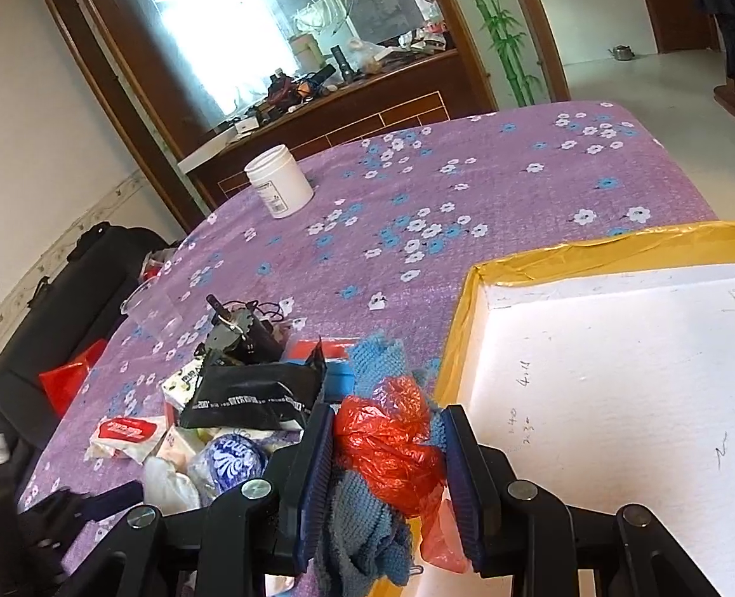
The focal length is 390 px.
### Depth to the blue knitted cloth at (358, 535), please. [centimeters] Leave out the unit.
9.3

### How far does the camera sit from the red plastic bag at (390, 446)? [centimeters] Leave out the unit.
10.4

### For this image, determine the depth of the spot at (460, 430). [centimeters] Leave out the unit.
10.1

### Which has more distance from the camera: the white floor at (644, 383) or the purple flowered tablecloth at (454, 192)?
purple flowered tablecloth

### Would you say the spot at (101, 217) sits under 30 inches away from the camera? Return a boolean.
False

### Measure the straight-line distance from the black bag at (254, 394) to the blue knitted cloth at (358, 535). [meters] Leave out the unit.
0.180

